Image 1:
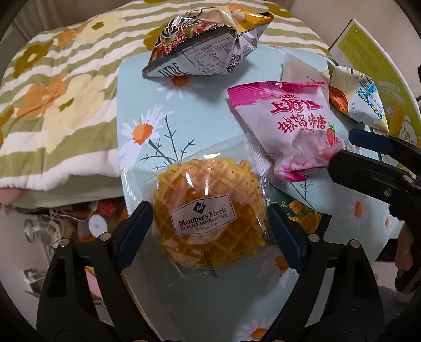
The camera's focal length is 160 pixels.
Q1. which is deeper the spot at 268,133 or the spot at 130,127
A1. spot at 130,127

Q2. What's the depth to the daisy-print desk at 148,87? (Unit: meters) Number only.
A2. 0.157

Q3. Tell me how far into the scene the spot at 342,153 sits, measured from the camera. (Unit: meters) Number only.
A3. 0.063

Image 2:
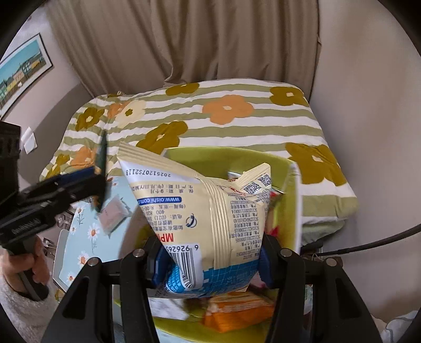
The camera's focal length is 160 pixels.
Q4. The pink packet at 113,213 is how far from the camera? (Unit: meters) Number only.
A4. 0.365

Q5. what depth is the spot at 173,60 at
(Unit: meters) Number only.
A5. 0.960

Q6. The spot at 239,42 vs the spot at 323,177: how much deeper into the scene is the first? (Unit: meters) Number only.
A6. 0.374

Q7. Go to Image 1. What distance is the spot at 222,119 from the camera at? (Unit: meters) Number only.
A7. 0.154

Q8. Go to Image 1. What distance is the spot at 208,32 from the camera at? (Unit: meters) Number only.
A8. 0.086

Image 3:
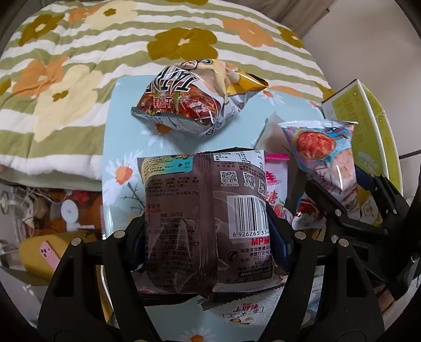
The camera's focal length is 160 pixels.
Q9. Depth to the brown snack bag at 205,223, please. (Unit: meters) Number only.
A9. 0.083

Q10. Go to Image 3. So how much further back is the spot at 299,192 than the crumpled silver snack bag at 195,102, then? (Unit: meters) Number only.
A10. 0.047

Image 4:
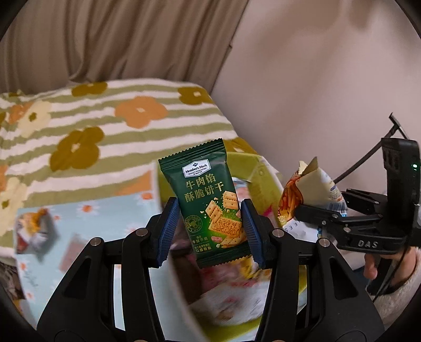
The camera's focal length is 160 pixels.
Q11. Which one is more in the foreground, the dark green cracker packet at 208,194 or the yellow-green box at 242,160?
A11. dark green cracker packet

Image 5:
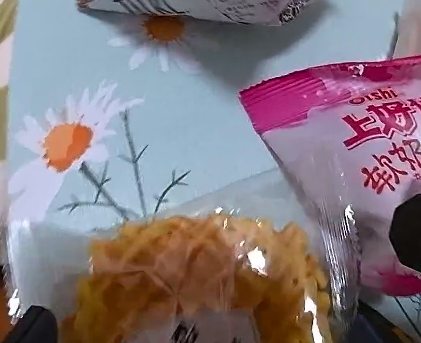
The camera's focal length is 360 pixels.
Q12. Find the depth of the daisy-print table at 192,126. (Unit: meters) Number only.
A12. 0.149

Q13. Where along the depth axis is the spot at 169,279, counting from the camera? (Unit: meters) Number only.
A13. 0.104

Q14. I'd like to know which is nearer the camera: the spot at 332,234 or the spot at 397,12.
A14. spot at 332,234

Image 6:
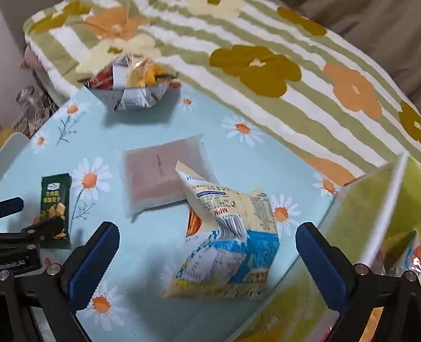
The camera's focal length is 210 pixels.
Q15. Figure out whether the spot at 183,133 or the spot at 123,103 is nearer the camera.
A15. spot at 123,103

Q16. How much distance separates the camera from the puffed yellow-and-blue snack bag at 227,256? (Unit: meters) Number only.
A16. 0.148

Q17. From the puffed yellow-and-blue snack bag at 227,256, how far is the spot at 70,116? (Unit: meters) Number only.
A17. 0.298

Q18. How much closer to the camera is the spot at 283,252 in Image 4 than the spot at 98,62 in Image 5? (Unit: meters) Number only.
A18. 0.091

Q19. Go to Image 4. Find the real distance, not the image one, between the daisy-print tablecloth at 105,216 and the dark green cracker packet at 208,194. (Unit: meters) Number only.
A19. 0.296

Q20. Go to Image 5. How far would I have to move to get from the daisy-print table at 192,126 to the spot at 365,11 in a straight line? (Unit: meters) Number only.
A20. 0.143

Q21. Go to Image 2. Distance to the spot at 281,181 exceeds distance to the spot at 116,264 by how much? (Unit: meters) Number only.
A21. 0.222

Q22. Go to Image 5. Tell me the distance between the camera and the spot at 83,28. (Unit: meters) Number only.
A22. 0.157

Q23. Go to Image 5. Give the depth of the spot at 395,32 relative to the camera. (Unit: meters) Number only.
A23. 0.197

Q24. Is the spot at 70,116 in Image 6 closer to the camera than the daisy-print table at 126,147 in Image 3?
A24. no

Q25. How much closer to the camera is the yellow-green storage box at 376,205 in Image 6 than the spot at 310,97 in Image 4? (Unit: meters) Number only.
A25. 0.507

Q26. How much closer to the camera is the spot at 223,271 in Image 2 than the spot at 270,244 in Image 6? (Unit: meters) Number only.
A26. 0.093

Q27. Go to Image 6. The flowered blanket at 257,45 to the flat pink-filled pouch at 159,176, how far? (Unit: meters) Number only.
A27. 0.666

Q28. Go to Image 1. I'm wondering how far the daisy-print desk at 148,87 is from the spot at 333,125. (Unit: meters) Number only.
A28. 0.192

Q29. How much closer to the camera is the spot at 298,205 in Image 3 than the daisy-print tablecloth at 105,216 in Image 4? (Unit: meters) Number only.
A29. 0.135

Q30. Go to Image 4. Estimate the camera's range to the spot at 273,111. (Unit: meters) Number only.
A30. 0.848

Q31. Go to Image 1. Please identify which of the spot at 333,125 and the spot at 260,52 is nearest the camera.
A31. spot at 333,125

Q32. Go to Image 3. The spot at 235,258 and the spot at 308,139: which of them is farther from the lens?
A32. spot at 308,139

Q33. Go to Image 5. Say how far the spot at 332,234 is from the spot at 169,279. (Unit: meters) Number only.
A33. 0.059

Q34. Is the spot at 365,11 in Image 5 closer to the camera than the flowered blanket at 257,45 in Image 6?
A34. yes

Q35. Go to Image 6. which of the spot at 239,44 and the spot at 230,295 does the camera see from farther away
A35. spot at 239,44

